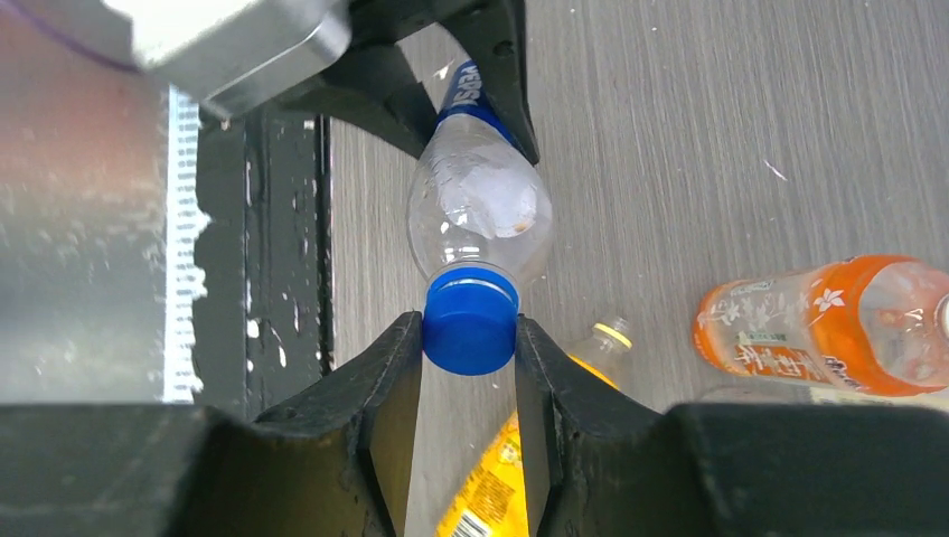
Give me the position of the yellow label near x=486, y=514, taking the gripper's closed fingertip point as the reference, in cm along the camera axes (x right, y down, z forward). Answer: (0.9, 14.2, 16.4)
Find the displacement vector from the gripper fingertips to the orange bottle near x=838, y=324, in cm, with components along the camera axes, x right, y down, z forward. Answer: (16.9, 0.8, 7.1)
